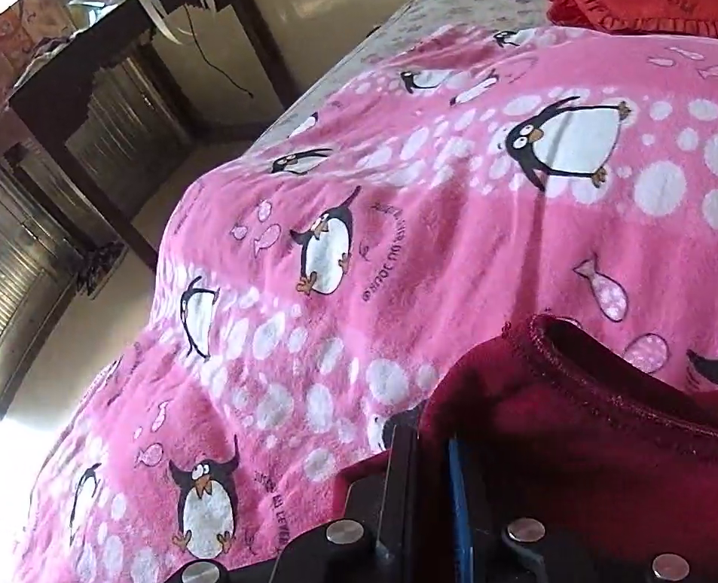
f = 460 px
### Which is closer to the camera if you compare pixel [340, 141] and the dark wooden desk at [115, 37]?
Pixel [340, 141] is the nearer one.

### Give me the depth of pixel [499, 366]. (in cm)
Estimated at 9.7 centimetres.

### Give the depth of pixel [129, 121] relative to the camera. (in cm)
191.4 centimetres, roughly.

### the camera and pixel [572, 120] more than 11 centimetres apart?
yes

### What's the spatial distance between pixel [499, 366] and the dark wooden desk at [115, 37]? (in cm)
They're about 138.7 centimetres apart.

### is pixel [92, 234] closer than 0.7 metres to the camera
no

